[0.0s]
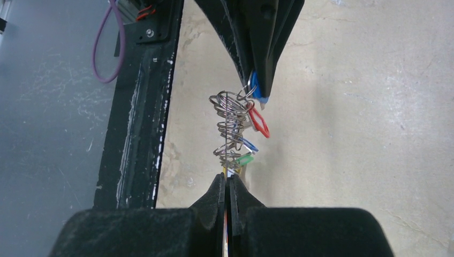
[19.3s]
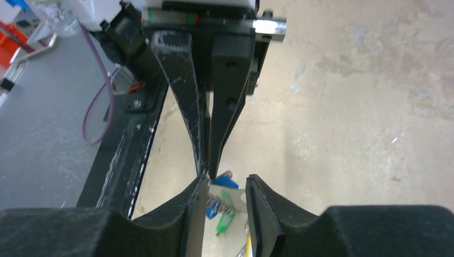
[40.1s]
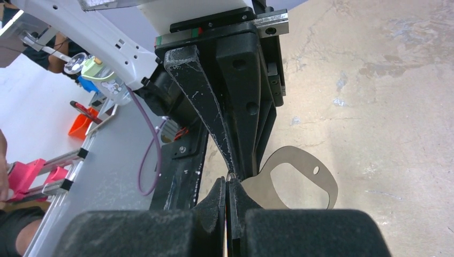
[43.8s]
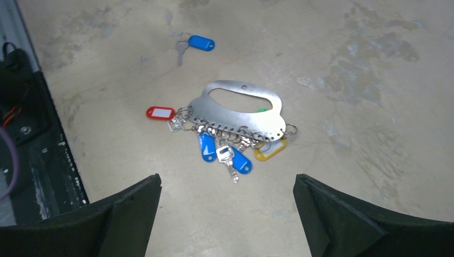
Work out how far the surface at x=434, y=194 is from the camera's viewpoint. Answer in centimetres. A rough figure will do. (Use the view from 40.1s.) Roughly 23 cm.
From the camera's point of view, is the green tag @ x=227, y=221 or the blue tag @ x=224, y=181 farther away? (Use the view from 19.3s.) That would be the green tag.
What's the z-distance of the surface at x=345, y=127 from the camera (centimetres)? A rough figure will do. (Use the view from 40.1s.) Close to 32 cm.
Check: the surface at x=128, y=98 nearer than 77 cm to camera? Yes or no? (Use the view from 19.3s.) yes
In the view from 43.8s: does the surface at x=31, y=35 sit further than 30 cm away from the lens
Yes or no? yes
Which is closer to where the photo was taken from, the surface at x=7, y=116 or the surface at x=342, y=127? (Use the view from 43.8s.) The surface at x=342, y=127 is the nearer one.
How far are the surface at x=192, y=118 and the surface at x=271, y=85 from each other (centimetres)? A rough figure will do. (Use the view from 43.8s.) Estimated: 13 cm.
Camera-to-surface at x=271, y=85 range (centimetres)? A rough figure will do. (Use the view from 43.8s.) It's about 35 cm away.
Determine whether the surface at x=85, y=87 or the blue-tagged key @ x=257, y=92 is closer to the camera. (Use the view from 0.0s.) the blue-tagged key @ x=257, y=92
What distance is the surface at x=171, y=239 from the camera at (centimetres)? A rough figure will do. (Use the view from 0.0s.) 3 cm or so.
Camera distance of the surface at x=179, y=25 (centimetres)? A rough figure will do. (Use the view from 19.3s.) Looks like 12 cm.
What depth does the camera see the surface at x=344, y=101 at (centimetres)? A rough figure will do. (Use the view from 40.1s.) 34 cm or so.
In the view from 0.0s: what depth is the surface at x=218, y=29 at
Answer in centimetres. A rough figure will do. Around 14 cm.
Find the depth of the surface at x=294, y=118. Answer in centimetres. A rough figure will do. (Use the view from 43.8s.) 33 cm or so.
